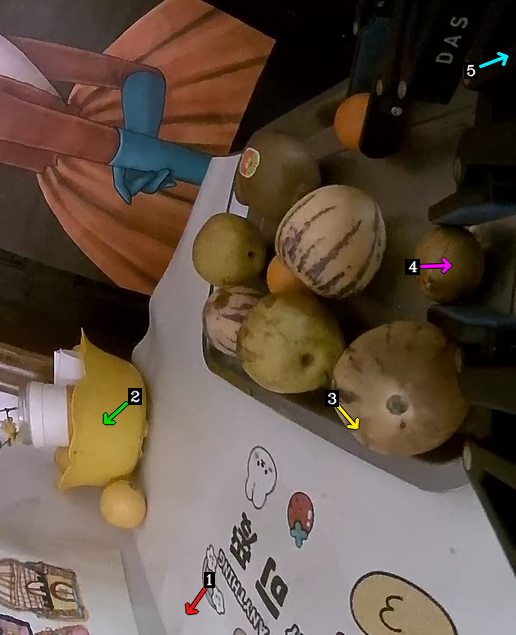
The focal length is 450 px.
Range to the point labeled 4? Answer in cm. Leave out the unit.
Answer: 14.0
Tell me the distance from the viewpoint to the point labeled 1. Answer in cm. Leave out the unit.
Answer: 32.7
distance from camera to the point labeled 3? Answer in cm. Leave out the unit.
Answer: 14.9
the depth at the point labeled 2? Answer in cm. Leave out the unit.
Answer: 48.6
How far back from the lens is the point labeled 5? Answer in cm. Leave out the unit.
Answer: 6.1
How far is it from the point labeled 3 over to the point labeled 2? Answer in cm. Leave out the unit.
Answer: 40.7
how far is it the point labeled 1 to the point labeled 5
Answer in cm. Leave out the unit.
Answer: 42.5
